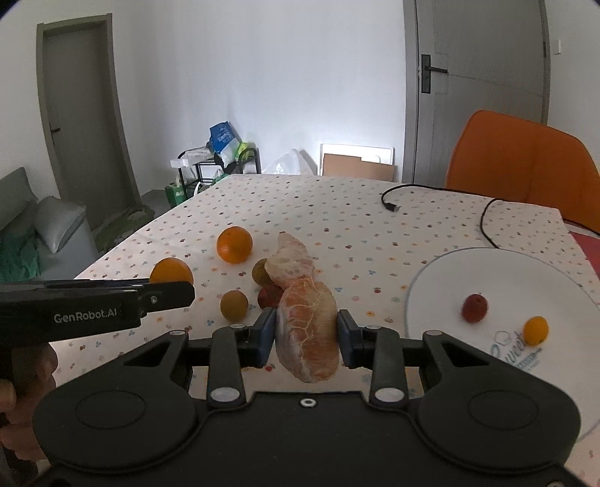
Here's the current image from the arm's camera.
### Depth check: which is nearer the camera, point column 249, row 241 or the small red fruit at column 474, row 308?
the small red fruit at column 474, row 308

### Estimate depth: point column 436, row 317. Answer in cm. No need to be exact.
21cm

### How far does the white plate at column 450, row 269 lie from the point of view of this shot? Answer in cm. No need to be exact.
23cm

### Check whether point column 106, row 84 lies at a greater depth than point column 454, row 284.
yes

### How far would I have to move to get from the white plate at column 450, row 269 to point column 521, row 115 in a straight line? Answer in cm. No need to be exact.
160cm

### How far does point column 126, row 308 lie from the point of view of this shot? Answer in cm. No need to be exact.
10cm

